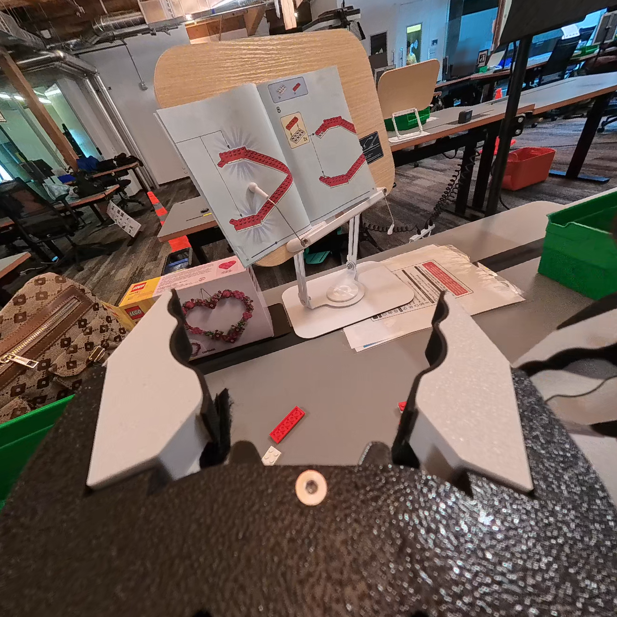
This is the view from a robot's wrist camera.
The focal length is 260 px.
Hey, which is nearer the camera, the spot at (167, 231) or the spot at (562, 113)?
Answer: spot at (167, 231)
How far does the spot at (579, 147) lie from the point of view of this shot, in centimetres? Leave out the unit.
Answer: 233
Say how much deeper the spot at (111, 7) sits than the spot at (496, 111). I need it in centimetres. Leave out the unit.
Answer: 274
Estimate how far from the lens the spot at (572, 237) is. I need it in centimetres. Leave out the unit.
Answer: 37
